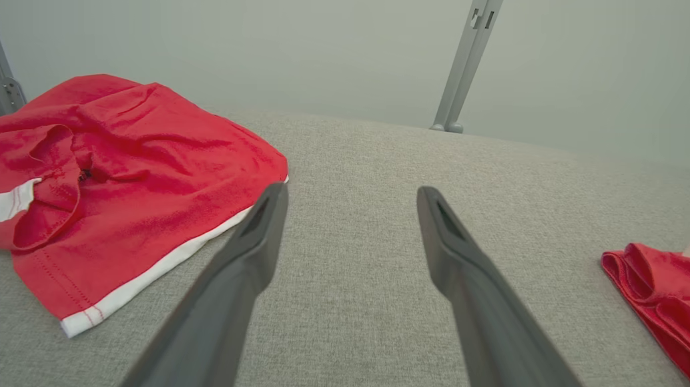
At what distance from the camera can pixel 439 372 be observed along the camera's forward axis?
0.626 feet

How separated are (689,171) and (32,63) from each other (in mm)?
1193

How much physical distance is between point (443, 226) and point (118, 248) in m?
0.209

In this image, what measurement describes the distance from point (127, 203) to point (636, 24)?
960mm

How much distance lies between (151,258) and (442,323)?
19.1 centimetres

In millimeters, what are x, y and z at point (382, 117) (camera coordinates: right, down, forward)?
(87, -179, 754)

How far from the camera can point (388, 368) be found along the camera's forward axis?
188 millimetres

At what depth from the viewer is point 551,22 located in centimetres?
65.0

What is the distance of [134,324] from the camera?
0.605 ft

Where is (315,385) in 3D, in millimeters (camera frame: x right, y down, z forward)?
(-15, 103, 177)

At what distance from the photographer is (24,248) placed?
0.189 metres

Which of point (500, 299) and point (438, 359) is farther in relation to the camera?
point (438, 359)

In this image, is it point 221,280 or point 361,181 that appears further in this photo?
point 361,181

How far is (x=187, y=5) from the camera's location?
0.589m

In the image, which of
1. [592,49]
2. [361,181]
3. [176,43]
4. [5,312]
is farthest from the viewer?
[592,49]

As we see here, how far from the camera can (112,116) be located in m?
0.275

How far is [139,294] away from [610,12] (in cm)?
91.8

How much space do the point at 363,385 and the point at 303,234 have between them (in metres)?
0.111

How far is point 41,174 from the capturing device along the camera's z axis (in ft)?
0.778

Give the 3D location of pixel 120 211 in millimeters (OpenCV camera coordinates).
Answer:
(-160, 13, 229)

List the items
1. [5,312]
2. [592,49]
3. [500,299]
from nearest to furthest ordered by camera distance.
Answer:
[500,299] → [5,312] → [592,49]

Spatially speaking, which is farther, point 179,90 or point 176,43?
point 179,90

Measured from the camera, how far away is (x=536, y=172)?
0.383 m
